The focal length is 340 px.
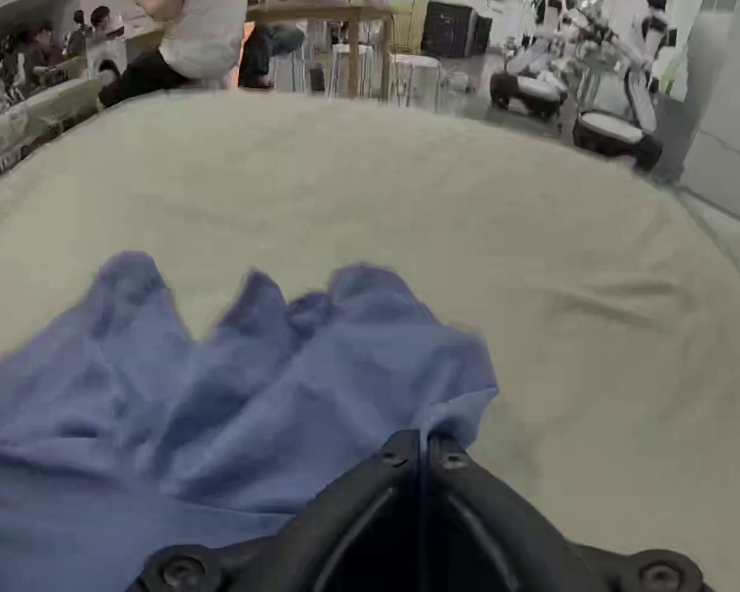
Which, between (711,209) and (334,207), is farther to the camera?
(711,209)

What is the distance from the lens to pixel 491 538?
5.9cm

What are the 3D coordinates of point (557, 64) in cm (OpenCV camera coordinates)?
(178.1, -235.3, 250.0)

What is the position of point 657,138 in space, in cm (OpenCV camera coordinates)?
(206.5, -118.5, 167.9)

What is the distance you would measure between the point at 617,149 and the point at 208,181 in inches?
101.66

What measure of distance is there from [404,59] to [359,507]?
2.23 meters

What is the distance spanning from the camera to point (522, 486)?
0.490ft

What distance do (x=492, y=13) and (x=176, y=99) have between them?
7107 millimetres

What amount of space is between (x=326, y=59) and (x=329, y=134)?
2.38 meters

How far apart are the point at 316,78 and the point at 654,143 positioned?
264.9 cm

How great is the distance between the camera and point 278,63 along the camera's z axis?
2.16m

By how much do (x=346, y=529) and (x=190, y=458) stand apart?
0.11 metres

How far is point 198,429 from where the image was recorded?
0.14 meters

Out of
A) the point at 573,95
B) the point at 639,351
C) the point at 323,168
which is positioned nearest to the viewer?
the point at 639,351

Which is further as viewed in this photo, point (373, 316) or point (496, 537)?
point (373, 316)

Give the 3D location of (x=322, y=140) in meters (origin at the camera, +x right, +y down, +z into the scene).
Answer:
(-0.076, -0.228, 0.470)

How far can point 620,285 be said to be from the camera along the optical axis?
26.6 cm

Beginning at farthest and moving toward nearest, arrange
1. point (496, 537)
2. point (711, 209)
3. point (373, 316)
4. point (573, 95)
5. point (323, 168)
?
point (573, 95) → point (711, 209) → point (323, 168) → point (373, 316) → point (496, 537)

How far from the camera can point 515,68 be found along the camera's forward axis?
2558 mm

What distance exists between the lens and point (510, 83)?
8.346 ft

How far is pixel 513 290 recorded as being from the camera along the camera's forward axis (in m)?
0.26

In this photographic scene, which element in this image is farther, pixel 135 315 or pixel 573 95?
pixel 573 95

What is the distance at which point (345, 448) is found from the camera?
137 millimetres
